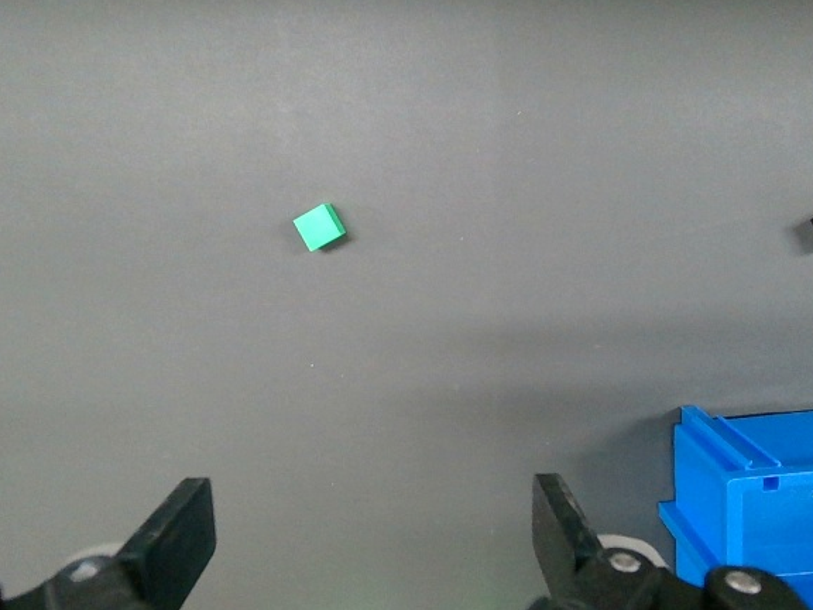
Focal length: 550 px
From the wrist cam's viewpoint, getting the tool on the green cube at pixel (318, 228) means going up.
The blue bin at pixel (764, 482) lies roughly 44.6 centimetres from the fingertips.
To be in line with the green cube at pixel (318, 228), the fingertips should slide 8.1 centimetres left.
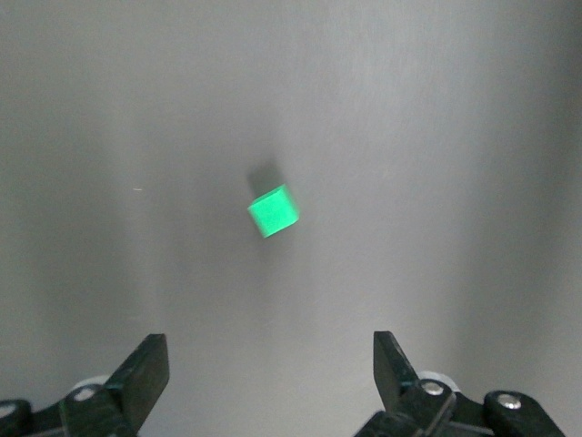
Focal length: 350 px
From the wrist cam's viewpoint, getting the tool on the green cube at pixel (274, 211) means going up.
